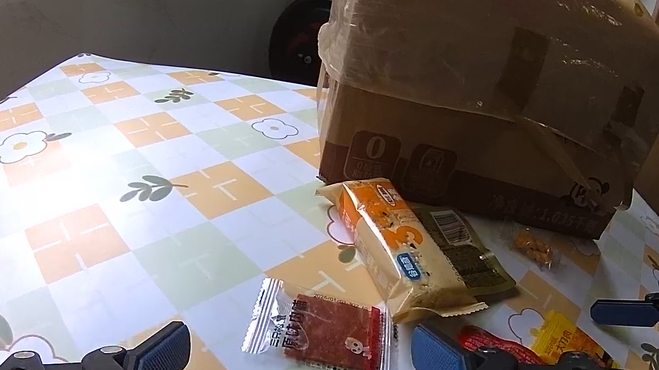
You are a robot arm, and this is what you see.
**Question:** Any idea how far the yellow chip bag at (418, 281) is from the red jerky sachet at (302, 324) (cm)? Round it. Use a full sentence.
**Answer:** A string stretched from the yellow chip bag at (418, 281) to the red jerky sachet at (302, 324) would measure 6 centimeters.

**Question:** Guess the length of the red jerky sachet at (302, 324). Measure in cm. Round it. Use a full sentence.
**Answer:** The longest side of the red jerky sachet at (302, 324) is approximately 7 centimeters.

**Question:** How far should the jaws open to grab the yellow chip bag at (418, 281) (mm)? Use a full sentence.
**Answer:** Side to side, the width of the yellow chip bag at (418, 281) is about 41 millimeters.

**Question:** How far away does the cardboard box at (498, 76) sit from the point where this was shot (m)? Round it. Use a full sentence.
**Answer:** Measured from the camera, the cardboard box at (498, 76) is 0.23 meters away.

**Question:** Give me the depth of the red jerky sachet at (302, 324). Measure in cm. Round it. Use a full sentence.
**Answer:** Measured from the camera, the red jerky sachet at (302, 324) is 20 centimeters away.

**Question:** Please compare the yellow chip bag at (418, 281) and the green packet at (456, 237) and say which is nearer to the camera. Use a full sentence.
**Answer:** Of the yellow chip bag at (418, 281) and the green packet at (456, 237), nearest the camera position is the yellow chip bag.

